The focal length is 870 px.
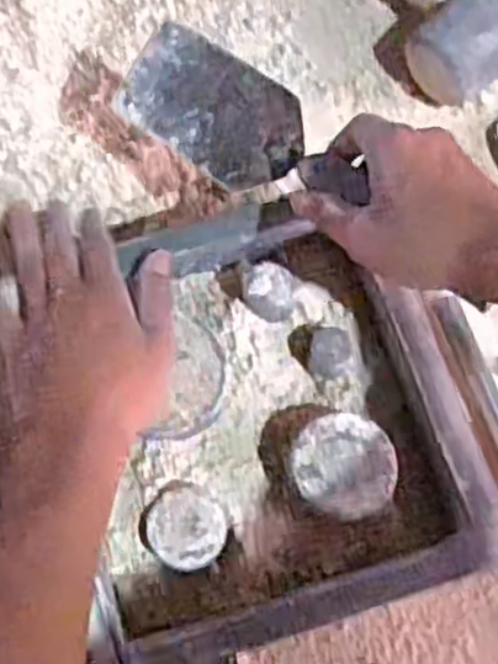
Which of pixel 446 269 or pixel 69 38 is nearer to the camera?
pixel 446 269

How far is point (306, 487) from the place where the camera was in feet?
1.62

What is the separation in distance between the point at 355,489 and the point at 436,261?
0.494 ft

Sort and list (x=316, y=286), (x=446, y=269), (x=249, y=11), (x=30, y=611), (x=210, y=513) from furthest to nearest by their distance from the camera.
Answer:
(x=249, y=11), (x=316, y=286), (x=210, y=513), (x=446, y=269), (x=30, y=611)

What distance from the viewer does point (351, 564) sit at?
1.673ft

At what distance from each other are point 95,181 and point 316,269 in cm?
18.8

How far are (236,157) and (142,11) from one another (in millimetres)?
245

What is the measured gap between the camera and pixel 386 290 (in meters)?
0.52

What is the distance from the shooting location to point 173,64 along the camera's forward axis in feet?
1.76

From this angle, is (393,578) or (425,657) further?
(425,657)

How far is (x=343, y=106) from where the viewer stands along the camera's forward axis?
0.68 metres

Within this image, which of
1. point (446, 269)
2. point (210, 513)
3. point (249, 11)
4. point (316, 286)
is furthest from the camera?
point (249, 11)

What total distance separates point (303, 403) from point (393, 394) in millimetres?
55

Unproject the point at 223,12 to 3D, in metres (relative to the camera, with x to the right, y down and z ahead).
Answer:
(-0.021, -0.262, 0.701)

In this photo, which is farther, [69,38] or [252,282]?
[69,38]

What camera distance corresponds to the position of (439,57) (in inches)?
25.04

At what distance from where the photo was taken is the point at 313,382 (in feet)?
1.78

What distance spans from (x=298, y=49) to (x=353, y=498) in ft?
1.25

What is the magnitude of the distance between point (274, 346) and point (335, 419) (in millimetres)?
62

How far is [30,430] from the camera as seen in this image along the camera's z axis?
41.7 centimetres

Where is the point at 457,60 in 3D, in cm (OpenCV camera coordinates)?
(15.3, -19.9, 63.3)

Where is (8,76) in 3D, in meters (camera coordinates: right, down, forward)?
(-0.191, -0.202, 0.669)

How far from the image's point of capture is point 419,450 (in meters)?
0.53
